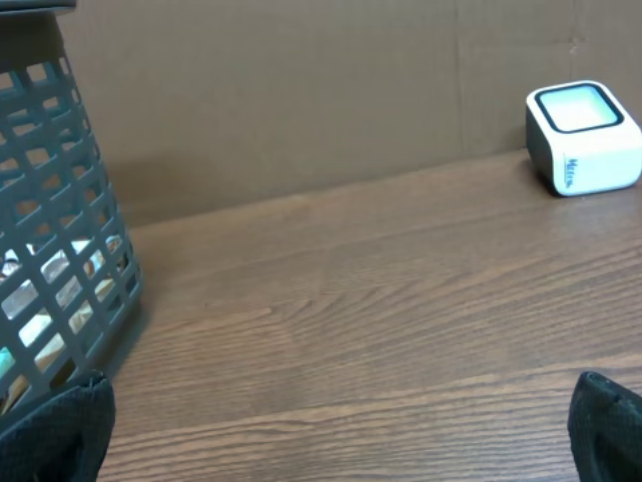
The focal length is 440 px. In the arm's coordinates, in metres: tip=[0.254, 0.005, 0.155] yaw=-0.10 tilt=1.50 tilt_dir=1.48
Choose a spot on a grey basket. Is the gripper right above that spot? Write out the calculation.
Grey basket: at (14, 212)
Going straight down, the gripper lands: below the picture
Offset right in the picture ≈ -0.206 m
Offset up in the picture ≈ 0.176 m
Picture right, in the arm's axes = (cos(yaw), sin(yaw)) = (cos(-0.10), sin(-0.10)) = (0.995, -0.100)
Picture up, in the arm's axes = (-sin(yaw), cos(yaw)) = (0.100, 0.995)
Move = offset right × picture right + offset up × picture up = -0.206 × (0.995, -0.100) + 0.176 × (0.100, 0.995) = (-0.187, 0.196) m
New position = tip + move = (0.254, 0.005) + (-0.187, 0.196) = (0.067, 0.201) m
Distance to move = √((-0.187)² + 0.196²) = 0.271 m
Lined up (within 0.02 m)? 0.271 ≥ 0.02, so no
